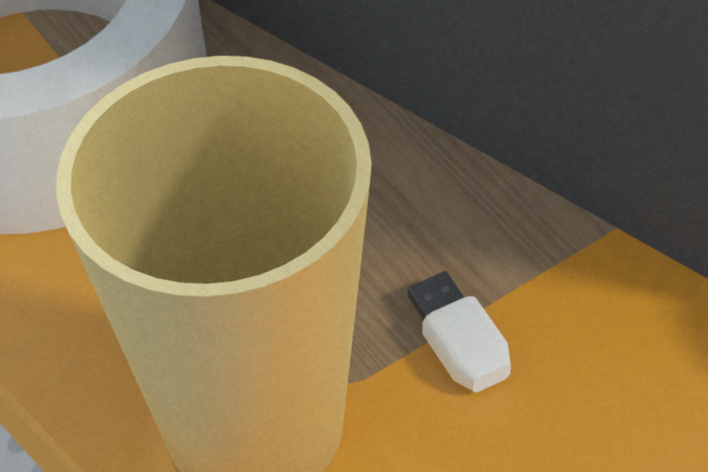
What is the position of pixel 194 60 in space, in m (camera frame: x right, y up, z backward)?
(-0.035, 0.039, -0.347)

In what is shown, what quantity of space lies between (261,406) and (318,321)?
0.030 m

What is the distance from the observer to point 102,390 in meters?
0.415

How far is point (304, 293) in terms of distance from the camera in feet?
1.044

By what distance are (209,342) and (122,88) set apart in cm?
6.1

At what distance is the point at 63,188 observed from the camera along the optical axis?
32.5cm

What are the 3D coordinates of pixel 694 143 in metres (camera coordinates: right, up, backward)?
(0.086, 0.023, -0.398)

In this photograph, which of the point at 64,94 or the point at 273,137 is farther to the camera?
the point at 64,94

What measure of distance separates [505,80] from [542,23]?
1.15 inches

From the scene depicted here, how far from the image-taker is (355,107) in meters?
0.475

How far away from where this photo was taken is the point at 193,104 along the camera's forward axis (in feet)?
1.156

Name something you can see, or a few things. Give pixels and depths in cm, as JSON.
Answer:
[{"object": "plug", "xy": [460, 333], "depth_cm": 41.0}]

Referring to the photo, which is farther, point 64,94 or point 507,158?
point 507,158

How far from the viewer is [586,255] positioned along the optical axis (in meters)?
0.438

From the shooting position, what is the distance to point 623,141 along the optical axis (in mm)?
416

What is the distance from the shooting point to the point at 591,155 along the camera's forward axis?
0.429 metres

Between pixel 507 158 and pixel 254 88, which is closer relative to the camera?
pixel 254 88

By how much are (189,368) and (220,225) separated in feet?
0.185
